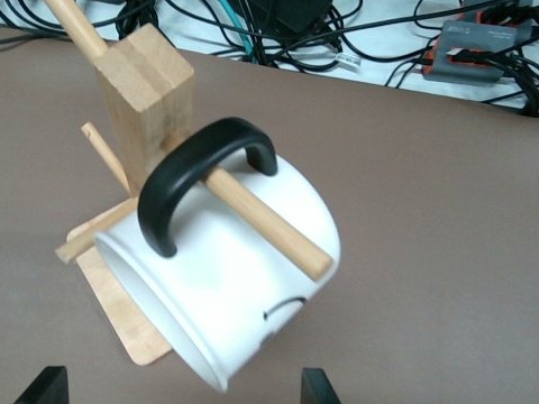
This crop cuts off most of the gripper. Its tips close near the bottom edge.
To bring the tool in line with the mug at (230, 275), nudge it right.
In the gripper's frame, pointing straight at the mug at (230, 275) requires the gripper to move up.
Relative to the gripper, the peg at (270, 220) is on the right.
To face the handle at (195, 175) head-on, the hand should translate 0.5 cm right and 8.2 cm up.
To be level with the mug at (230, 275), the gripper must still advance 1.8 cm.
